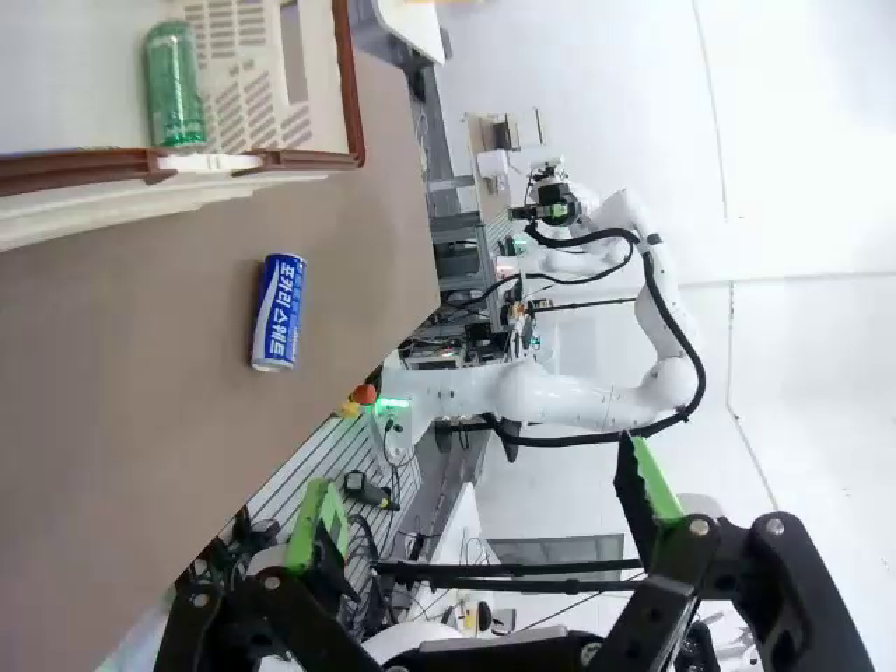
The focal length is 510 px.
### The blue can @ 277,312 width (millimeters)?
about 53 millimeters

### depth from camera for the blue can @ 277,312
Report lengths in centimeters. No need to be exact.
about 55 centimeters

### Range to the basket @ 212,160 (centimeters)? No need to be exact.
about 24 centimeters

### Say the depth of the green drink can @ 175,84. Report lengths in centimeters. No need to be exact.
about 38 centimeters

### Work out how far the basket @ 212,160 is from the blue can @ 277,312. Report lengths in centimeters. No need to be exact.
about 33 centimeters

